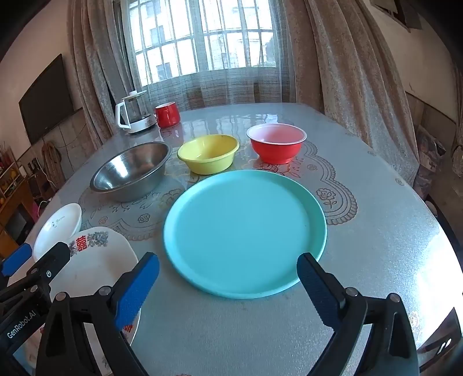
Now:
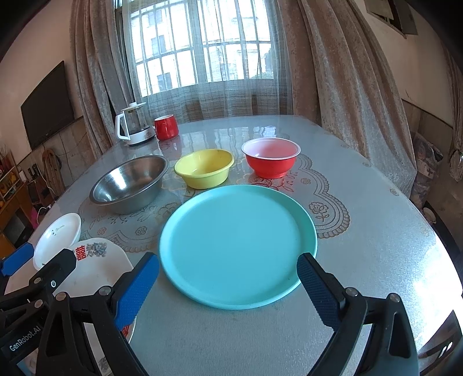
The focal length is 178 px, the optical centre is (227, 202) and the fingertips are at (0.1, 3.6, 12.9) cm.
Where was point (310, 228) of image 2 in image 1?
[320, 215]
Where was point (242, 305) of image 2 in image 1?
[252, 294]
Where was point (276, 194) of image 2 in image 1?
[283, 179]
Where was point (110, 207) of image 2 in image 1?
[112, 195]
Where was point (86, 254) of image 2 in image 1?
[87, 244]
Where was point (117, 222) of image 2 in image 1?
[119, 210]
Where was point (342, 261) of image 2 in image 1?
[351, 249]
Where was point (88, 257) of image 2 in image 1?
[89, 247]
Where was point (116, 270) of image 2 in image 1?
[118, 260]
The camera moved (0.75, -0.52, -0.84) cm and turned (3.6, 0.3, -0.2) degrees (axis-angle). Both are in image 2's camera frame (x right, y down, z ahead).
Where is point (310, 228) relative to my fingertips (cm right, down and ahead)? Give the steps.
Same point in image 1: (320, 215)
Lens distortion: too large to triangulate
Estimated depth: about 21.4 cm
Right of the camera: about 10.9 cm
Down from the camera: about 3.4 cm
Offset = (right, down, depth) - fingertips = (10.9, 3.4, 21.4) - (0.1, 3.6, 12.9) = (10.8, -0.2, 8.5) cm
Between the fingers? no
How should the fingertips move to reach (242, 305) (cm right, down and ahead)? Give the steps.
Same point in image 1: (252, 294)
Lens distortion: significant, but it mostly cancels in the depth
With the camera's turn undone = (252, 294) rotated by (-3.6, -0.3, 0.2) degrees = (252, 309)
Parallax in x = 252 - 242 = 10 px
Pixels from centre = 252 - 227 = 25 px
Depth = (focal length * move right - pixels from centre * move ahead) / parallax = (178 * 0.75 - 25 * (-0.84)) / 10 = (133.5 - (-21)) / 10 = 154.5 / 10 = 15.4 cm
Right of the camera: about 1.5 cm
Down from the camera: about 10.1 cm
Offset = (right, down, depth) - fingertips = (1.5, 10.1, 15.4) - (0.1, 3.6, 12.9) = (1.4, 6.5, 2.5) cm
Between the fingers? no
